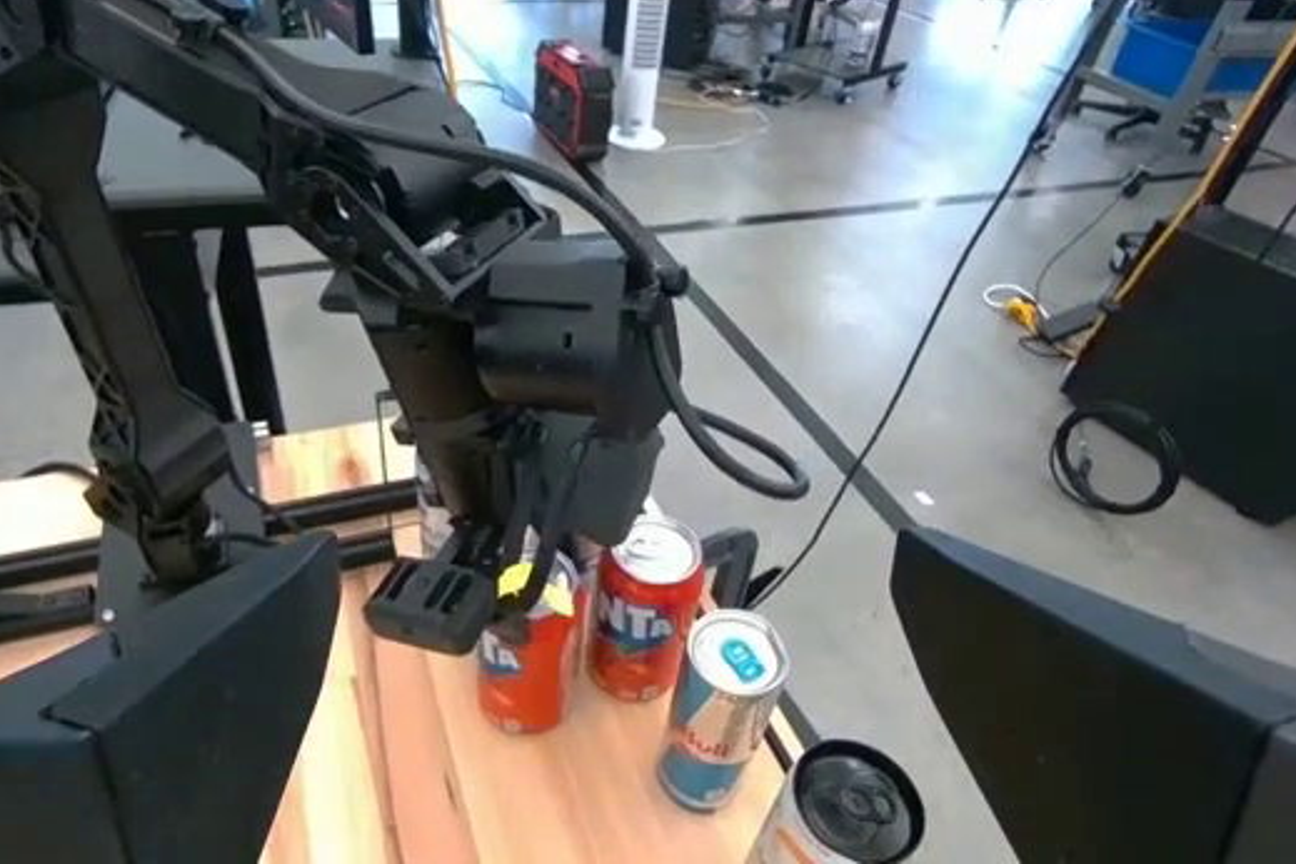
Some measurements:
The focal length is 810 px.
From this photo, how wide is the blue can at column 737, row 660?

0.050 metres

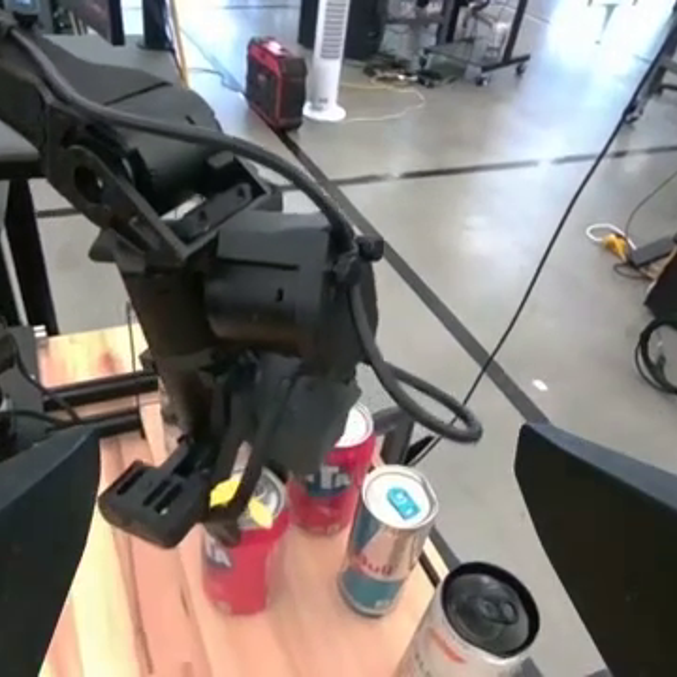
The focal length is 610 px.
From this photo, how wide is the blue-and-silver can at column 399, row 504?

0.050 metres

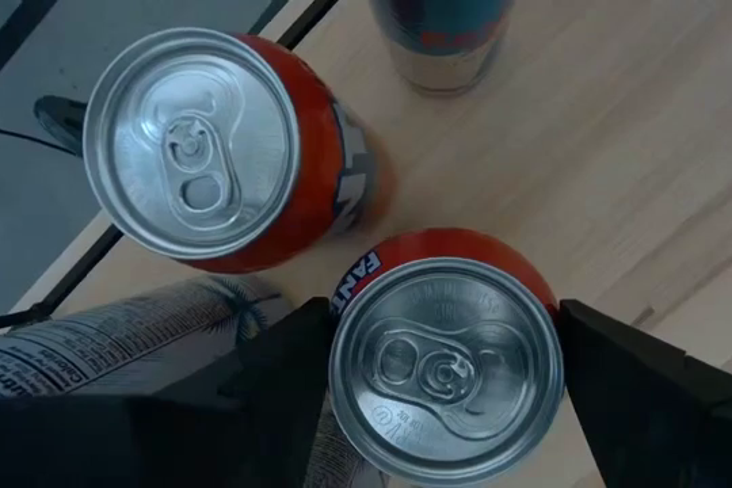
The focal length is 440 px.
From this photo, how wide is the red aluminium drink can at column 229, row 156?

0.056 metres

